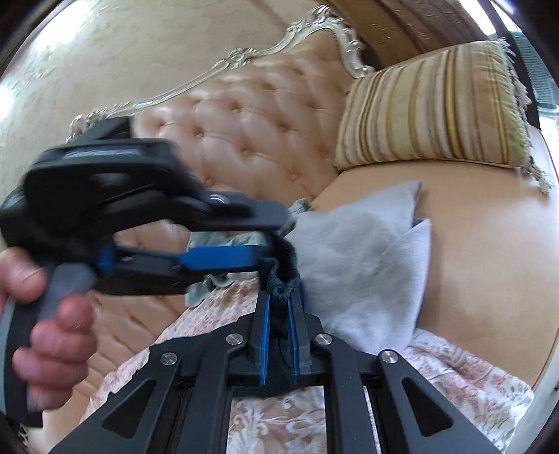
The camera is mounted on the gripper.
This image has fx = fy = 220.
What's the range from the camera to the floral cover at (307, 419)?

13.8 centimeters

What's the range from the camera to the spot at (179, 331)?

43.4 centimeters

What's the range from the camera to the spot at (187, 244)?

51.3 centimeters

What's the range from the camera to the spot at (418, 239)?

17.3 centimeters

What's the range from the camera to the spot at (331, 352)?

6.9 centimeters

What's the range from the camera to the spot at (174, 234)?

52.6 centimeters

